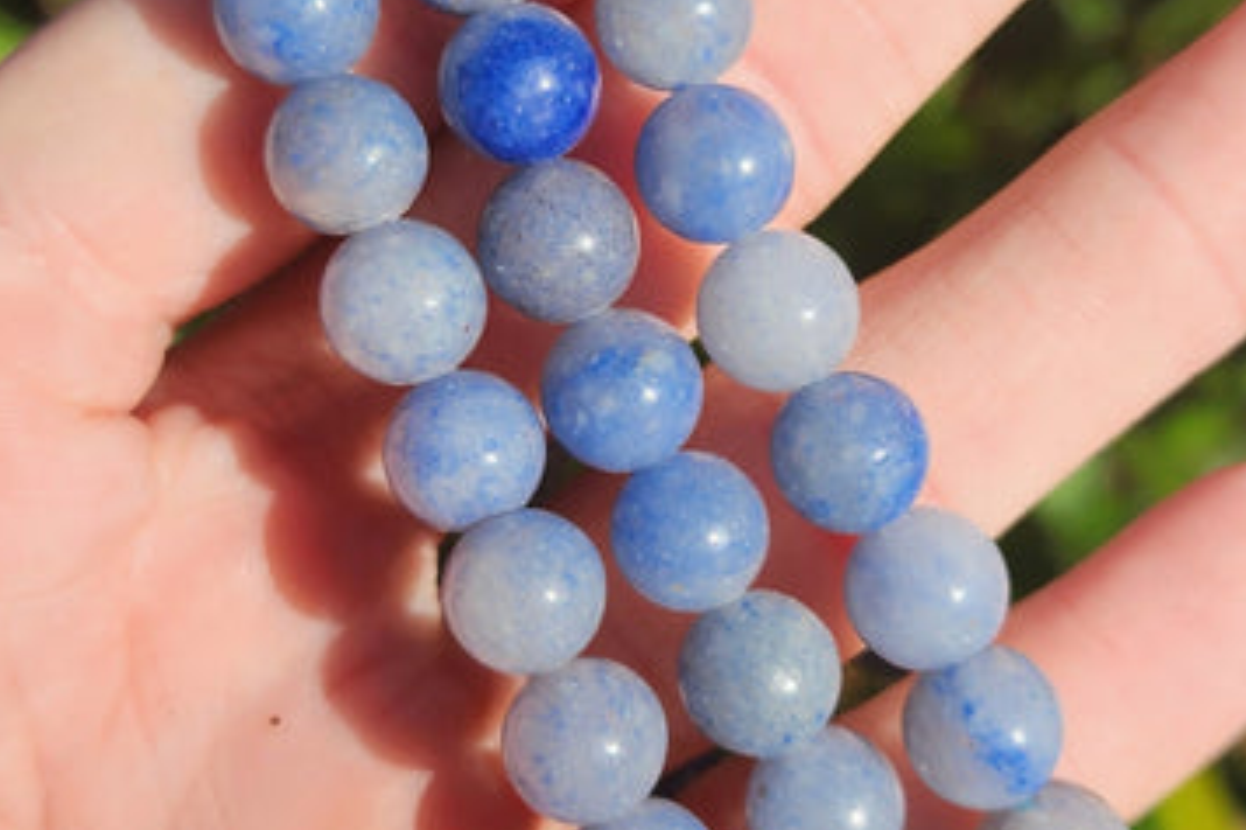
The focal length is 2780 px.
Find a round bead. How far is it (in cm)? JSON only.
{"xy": [586, 740], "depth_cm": 16.6}
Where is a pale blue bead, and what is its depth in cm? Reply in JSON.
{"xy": [925, 590], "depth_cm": 17.3}
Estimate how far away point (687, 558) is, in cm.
16.8
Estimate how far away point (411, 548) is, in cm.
18.3
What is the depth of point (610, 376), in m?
0.17
